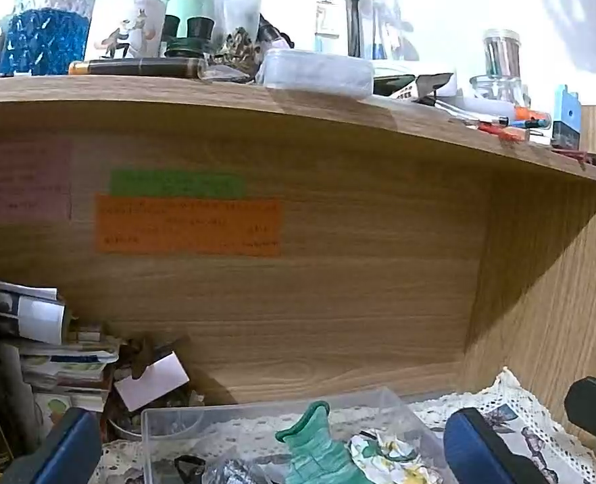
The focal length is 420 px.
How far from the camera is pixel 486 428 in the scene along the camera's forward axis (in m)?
0.091

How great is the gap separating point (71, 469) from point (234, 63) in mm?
261

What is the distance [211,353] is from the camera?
0.477 m

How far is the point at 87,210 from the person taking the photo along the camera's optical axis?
40.2 centimetres

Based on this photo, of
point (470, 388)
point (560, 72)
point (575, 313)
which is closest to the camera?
point (575, 313)

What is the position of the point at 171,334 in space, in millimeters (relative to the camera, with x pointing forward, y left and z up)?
(457, 146, -106)

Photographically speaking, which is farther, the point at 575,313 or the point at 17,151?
the point at 575,313

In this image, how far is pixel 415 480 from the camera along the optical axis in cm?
26.7

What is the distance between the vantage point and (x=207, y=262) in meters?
0.458

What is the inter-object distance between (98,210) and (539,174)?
0.488 metres

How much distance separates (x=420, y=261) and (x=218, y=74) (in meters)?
0.405

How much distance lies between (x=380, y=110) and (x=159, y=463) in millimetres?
365

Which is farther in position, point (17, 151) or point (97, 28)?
point (17, 151)

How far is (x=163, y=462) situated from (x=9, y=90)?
349mm

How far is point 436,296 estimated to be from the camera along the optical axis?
575 mm

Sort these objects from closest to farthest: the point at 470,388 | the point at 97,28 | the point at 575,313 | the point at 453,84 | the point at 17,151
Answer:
the point at 97,28 → the point at 453,84 → the point at 17,151 → the point at 575,313 → the point at 470,388

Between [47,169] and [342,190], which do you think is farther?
[342,190]

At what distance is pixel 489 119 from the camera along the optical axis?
1.047 ft

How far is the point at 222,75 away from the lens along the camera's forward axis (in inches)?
9.33

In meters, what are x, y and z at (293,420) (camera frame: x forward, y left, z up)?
(0.396, 0.003, -0.181)

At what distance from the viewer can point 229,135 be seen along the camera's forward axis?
416mm

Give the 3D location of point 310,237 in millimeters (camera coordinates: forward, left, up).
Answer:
(495, -15, 5)

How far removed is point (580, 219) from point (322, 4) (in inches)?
15.28
